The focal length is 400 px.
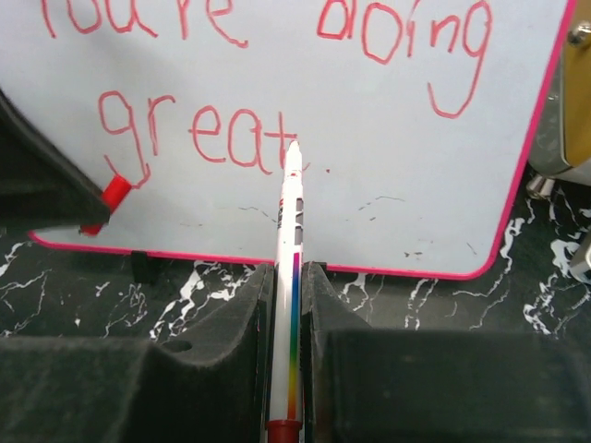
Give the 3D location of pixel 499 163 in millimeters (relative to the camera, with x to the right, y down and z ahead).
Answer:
(158, -45, 304)

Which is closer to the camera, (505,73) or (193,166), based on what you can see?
(505,73)

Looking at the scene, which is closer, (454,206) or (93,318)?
(454,206)

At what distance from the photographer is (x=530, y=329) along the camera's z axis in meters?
0.357

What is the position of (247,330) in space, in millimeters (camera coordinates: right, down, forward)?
(-10, 23, 84)

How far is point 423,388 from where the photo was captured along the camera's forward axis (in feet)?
0.099

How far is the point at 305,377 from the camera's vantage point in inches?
4.32

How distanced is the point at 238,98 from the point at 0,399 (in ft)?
0.943

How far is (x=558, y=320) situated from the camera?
1.184ft

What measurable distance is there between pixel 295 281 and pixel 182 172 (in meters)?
0.222

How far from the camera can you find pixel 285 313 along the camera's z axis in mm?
122

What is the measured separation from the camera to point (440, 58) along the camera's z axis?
0.904 ft

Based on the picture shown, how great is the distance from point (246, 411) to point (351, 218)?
0.269 metres

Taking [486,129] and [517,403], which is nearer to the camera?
[517,403]

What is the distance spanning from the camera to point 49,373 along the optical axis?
3.2cm

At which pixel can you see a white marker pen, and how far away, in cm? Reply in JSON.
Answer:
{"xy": [291, 231], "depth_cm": 15.0}

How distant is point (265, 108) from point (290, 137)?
0.028 m

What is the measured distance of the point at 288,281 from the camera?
0.434 ft
